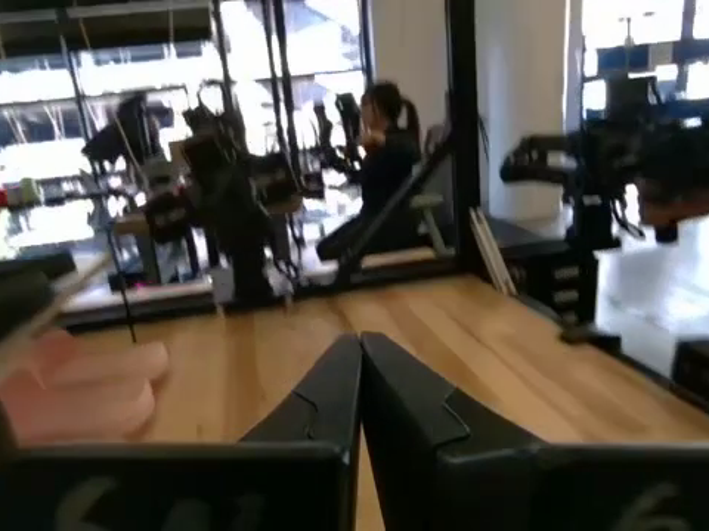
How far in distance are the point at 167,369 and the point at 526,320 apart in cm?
45.4

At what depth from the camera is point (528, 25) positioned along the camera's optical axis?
3848mm

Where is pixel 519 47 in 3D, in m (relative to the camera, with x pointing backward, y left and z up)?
(-3.892, -1.295, 1.726)

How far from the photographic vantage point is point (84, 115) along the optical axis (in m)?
3.706

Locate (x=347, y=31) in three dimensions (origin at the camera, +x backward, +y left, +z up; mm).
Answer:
(-3920, 62, 1914)

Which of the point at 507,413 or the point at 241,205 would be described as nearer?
the point at 507,413

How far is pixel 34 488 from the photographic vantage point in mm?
32

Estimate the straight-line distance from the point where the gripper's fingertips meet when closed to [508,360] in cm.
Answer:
45.8

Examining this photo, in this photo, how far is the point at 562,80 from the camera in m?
3.922

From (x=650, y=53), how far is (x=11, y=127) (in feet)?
16.703

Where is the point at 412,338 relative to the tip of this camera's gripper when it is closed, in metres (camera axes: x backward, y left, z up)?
(-0.491, -0.069, -0.071)

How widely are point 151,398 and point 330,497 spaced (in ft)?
1.625

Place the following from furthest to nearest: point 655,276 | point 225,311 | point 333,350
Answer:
point 655,276 > point 225,311 > point 333,350

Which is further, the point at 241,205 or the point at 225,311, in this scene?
the point at 225,311

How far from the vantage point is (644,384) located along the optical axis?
46.4 cm

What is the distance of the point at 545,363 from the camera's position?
1.696 ft

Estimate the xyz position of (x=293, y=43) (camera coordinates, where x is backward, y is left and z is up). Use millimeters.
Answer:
(-3910, 510, 1828)

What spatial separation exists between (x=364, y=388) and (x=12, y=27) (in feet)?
16.274

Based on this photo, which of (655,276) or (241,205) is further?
(655,276)

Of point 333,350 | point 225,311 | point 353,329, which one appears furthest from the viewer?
point 225,311

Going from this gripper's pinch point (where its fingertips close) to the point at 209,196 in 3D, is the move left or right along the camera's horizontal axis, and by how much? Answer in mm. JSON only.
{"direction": "left", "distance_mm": 175}

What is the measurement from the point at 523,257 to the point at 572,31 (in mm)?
3760

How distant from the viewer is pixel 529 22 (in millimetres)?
3844

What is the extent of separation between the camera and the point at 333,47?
3935 millimetres

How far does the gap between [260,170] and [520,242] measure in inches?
21.42

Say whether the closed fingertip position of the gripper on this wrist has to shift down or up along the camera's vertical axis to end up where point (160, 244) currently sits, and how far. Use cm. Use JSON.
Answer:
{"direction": "up", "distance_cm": 4.7}

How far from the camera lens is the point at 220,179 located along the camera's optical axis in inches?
22.24
